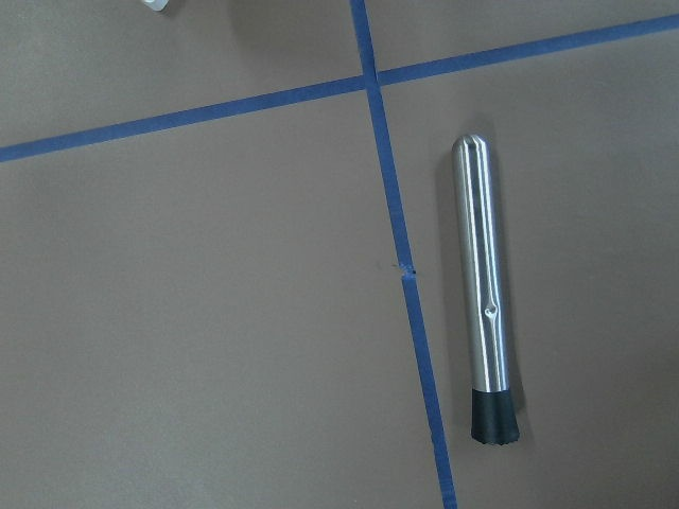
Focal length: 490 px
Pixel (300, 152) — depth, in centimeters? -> Somewhere near 34.6 cm.
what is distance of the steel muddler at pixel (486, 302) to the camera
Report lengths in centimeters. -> Its depth is about 33.4 cm.
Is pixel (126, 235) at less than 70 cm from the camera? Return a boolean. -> True
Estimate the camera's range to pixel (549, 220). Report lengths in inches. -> 13.6 in or so.
